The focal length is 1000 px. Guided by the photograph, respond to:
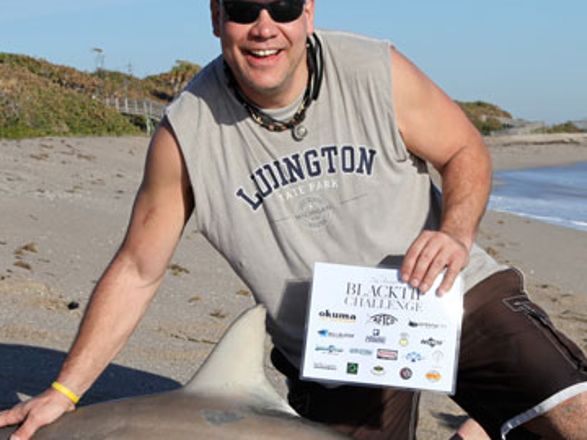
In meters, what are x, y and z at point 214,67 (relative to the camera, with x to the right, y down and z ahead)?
(-0.28, -0.54, 3.57)

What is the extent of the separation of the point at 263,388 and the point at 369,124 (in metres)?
0.95

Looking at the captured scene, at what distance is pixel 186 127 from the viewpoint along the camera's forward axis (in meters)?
3.46

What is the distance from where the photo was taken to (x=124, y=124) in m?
36.8

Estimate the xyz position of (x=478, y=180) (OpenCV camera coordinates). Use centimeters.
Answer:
(63, -14, 339)

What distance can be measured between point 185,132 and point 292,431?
1098 mm

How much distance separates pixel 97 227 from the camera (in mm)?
9854

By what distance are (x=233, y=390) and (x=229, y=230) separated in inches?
23.3

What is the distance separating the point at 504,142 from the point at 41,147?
3860 cm

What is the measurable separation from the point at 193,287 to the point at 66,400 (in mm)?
3931

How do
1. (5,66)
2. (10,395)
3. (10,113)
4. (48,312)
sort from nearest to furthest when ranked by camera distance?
(10,395), (48,312), (10,113), (5,66)

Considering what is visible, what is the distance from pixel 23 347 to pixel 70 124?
2831cm

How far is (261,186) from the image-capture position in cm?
341

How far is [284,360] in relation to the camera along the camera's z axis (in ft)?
12.3

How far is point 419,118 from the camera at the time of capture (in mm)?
3400

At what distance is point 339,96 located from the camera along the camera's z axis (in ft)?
11.1

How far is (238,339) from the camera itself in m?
3.18

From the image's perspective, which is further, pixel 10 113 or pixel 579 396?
pixel 10 113

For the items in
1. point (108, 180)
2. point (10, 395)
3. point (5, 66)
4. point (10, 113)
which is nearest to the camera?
point (10, 395)

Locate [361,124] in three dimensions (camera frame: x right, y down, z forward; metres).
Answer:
(0.23, -0.32, 3.38)

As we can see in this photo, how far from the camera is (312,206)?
3.37 m

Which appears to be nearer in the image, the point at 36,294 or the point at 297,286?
the point at 297,286

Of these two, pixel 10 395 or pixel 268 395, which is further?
pixel 10 395
